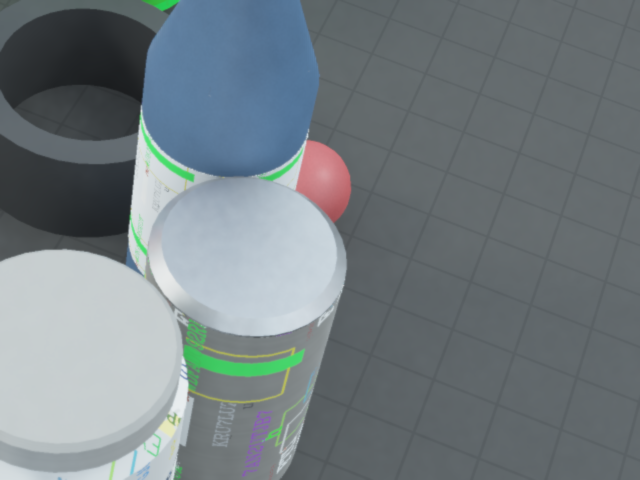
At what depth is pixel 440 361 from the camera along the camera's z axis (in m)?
0.64

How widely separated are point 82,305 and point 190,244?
0.183 ft

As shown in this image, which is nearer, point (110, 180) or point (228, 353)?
point (228, 353)

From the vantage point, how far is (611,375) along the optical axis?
64.5cm

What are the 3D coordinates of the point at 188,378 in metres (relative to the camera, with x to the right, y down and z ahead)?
(-0.044, 0.046, 0.510)

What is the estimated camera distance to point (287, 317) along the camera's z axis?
0.49 meters

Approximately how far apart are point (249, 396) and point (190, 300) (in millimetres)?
47

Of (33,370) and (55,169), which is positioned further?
(55,169)

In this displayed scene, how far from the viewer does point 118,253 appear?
0.64 metres

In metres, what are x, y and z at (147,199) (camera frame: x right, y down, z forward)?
(-0.063, -0.015, 0.556)

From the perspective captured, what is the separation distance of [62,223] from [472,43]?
236 mm

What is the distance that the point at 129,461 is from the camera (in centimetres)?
44.3

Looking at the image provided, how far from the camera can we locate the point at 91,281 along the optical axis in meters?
0.46

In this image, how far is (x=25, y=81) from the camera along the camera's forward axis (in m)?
0.68

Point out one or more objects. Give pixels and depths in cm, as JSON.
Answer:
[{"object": "can", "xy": [246, 318], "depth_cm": 48.3}]

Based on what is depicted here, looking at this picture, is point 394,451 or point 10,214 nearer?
point 394,451

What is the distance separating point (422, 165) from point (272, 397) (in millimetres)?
212

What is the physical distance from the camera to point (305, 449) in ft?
1.97
